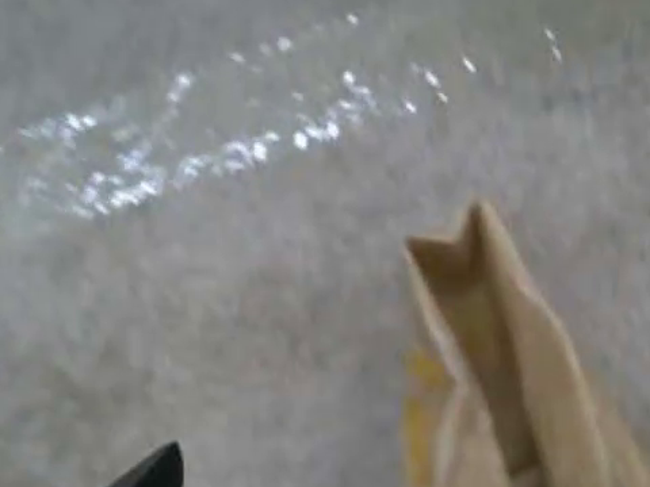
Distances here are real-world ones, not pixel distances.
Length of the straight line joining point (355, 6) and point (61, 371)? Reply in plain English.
The distance separating point (355, 6) and point (61, 371) is roughly 14.1 cm.
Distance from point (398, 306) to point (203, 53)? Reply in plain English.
The estimated distance from point (398, 306) to point (203, 53) is 11.4 cm.
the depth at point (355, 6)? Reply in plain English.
Point (355, 6) appears at a camera distance of 25.4 cm.
